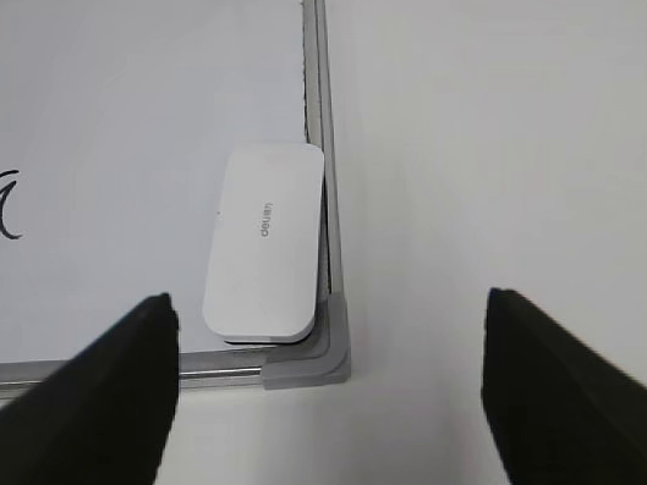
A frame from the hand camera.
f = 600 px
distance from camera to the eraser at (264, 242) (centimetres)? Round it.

35

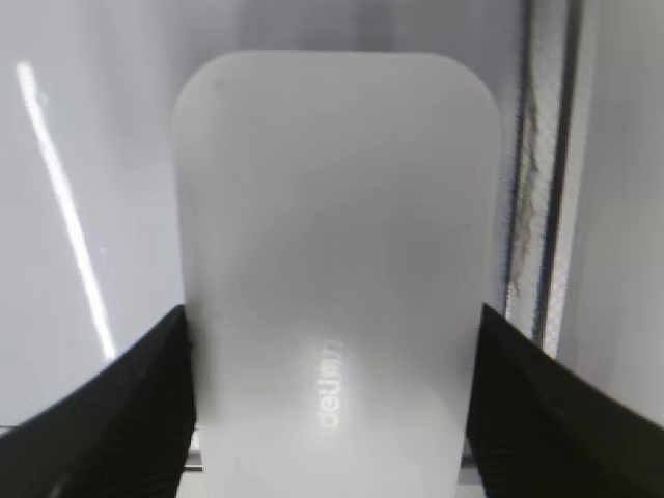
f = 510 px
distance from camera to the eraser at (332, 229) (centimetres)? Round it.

10

